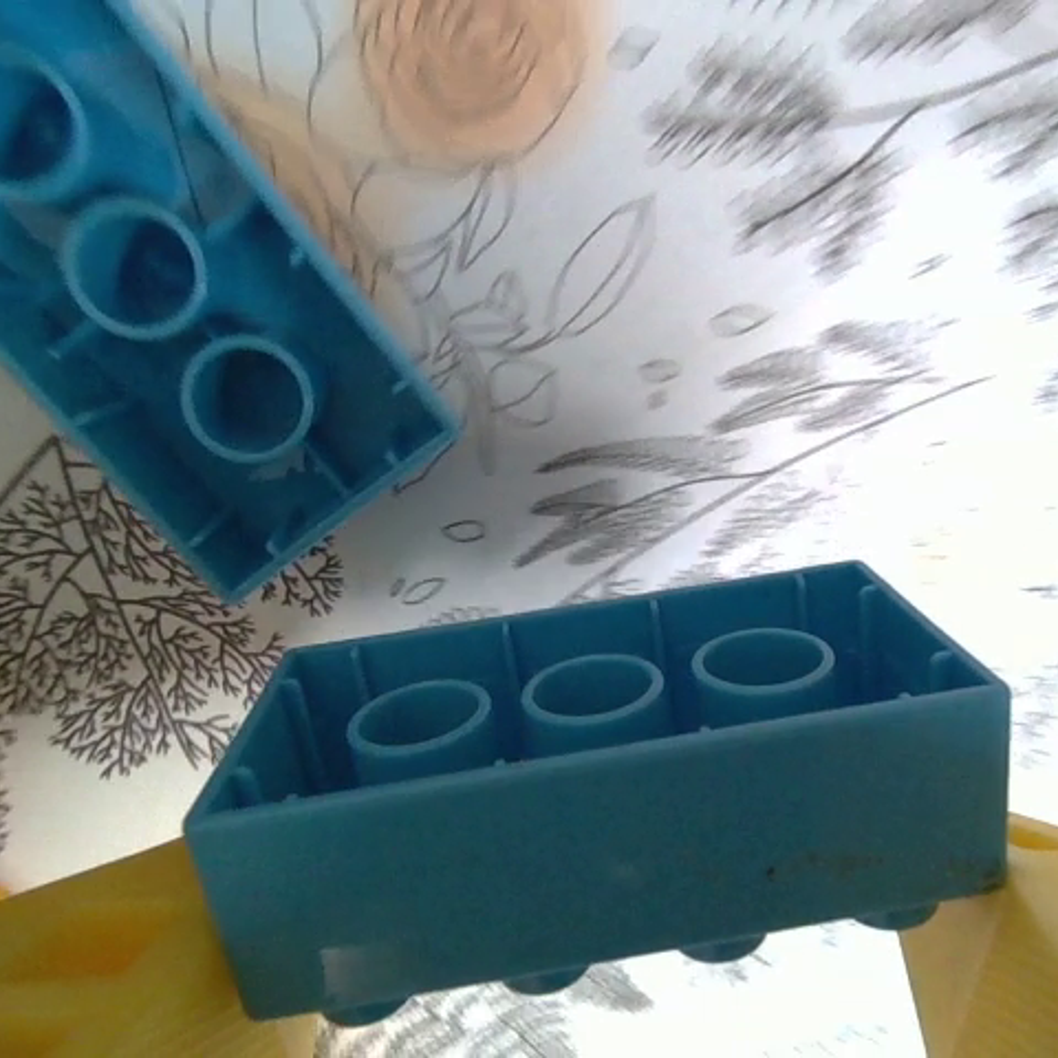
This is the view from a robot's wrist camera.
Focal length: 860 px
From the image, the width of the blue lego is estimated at 3cm.
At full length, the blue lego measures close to 6cm.
